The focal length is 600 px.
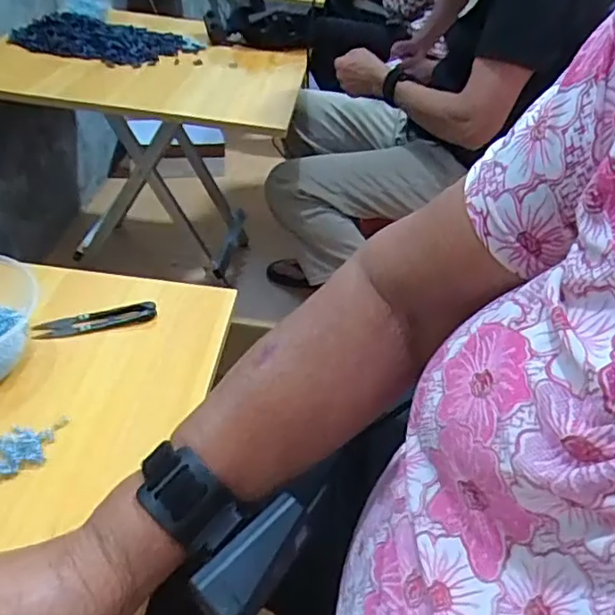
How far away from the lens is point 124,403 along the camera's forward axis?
0.483m

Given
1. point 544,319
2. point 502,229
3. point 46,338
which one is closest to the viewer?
point 544,319

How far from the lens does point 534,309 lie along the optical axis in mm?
252

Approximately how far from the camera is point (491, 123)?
978 millimetres

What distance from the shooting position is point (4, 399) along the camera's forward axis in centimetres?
46.3

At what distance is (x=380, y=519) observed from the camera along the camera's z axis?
1.158 ft

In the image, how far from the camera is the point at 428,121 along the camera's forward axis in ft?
3.193

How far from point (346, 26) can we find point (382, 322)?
1.633 m

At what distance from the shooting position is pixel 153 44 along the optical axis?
1194mm

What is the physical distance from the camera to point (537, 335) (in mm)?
241

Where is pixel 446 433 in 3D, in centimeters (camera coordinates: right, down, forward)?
(6.0, 5.4, 25.9)

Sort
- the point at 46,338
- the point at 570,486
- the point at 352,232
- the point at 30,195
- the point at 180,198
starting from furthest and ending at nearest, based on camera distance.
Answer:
the point at 180,198 → the point at 30,195 → the point at 352,232 → the point at 46,338 → the point at 570,486

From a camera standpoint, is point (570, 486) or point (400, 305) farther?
point (400, 305)

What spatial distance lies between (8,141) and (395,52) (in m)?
1.013

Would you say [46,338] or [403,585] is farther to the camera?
[46,338]

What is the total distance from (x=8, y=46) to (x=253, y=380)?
99.5 cm

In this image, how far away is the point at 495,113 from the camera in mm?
968

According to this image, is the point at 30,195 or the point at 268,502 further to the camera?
the point at 30,195

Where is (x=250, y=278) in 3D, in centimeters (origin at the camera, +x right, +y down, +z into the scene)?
(-13.9, -7.0, 146.7)

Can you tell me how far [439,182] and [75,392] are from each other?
0.857 meters

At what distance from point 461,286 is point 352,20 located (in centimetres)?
165.3

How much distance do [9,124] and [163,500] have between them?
3.371 feet

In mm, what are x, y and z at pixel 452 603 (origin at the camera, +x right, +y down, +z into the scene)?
(58, 118, 244)
